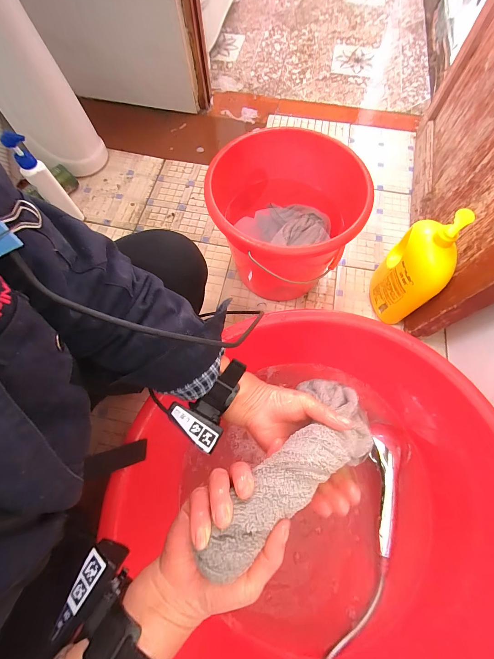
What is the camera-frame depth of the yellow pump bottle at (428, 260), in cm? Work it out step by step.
Edge pixels: (470, 209), (377, 318)
Real span across the view ≈ 29.5 cm
Span in pixels = sqrt((470 - 377)^2 + (318 - 209)^2) = 143 px
Focal length ≈ 270 px
Depth = focal length * real span / span in pixels = 270 * 29.5 / 143 = 55.7 cm
